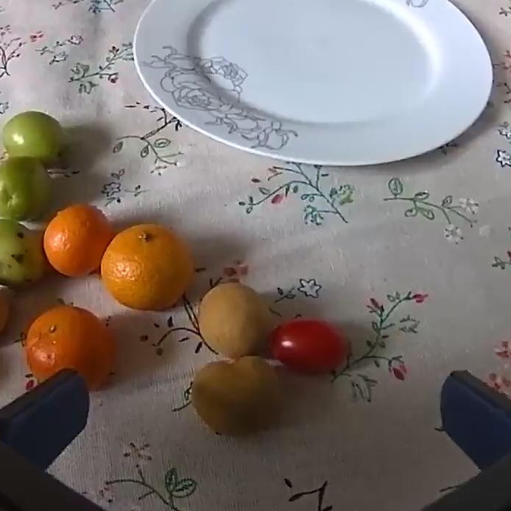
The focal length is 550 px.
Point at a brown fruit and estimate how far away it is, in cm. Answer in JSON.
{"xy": [239, 392], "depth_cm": 17.2}
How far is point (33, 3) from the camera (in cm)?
33.4
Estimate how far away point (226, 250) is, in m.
0.23
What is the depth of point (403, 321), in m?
0.21
